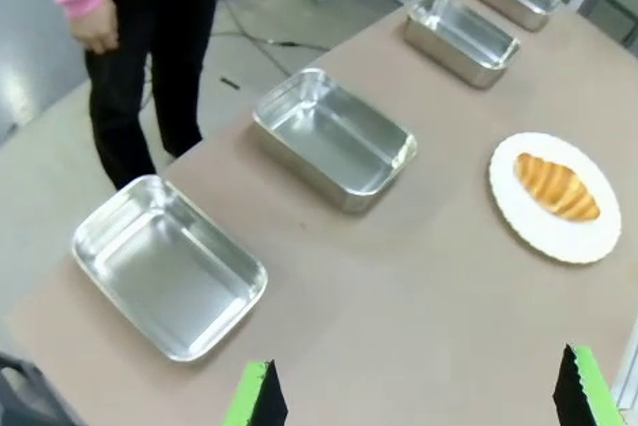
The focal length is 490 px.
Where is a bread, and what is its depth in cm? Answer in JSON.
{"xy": [558, 187], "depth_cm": 68.0}
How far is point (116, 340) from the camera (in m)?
0.43
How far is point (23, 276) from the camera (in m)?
1.20
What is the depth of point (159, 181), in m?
0.48
